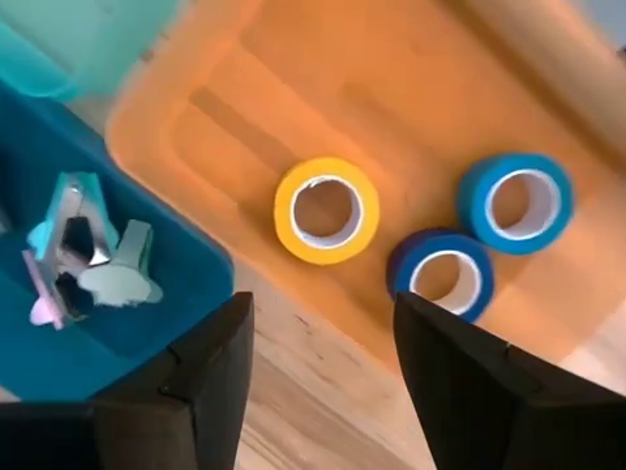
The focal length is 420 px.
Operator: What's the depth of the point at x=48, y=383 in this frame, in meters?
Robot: 0.224 m.
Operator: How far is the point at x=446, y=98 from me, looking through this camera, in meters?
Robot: 0.261 m.
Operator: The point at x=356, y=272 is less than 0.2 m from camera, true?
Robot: No.
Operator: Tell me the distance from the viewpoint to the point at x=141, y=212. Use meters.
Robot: 0.256 m.
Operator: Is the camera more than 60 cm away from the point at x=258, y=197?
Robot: No.
